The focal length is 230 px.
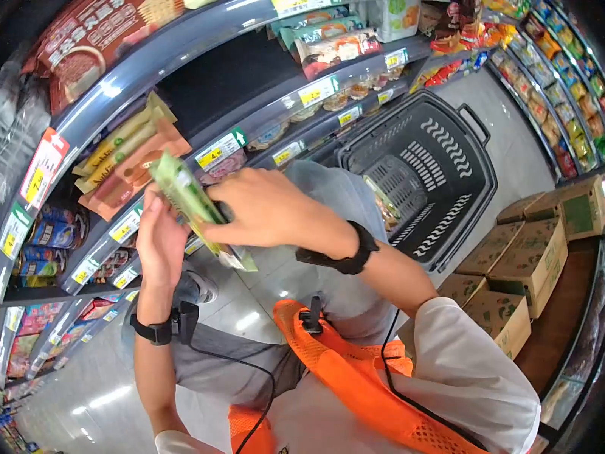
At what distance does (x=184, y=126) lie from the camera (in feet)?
1.128

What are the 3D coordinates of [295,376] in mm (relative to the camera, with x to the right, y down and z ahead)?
(-9, 308, 407)

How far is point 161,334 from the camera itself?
0.817 feet

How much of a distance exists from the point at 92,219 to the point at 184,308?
260 mm

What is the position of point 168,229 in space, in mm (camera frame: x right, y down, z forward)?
(-182, 4, 282)

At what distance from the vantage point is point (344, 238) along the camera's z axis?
0.818 ft

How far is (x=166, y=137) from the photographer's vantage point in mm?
290

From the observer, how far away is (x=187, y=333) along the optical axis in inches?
11.66

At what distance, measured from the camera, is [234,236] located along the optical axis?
0.783 ft

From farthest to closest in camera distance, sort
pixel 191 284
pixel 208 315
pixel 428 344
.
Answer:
1. pixel 208 315
2. pixel 191 284
3. pixel 428 344

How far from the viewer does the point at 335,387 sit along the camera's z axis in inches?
10.64

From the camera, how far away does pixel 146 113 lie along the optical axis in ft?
0.908

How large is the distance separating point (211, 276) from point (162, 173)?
65.9 centimetres

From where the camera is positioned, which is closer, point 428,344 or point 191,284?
point 428,344

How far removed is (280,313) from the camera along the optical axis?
1.784 ft

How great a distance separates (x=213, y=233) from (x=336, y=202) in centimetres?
17.1

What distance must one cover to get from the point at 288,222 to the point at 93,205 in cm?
31.5

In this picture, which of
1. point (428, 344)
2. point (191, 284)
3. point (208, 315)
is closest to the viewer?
point (428, 344)

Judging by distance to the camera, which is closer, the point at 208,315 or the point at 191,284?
the point at 191,284

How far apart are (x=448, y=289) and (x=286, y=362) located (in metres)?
0.680

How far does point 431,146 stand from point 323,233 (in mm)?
683

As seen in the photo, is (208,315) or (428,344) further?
(208,315)

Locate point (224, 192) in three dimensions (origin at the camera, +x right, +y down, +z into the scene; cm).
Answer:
(-8.4, -3.7, 24.1)
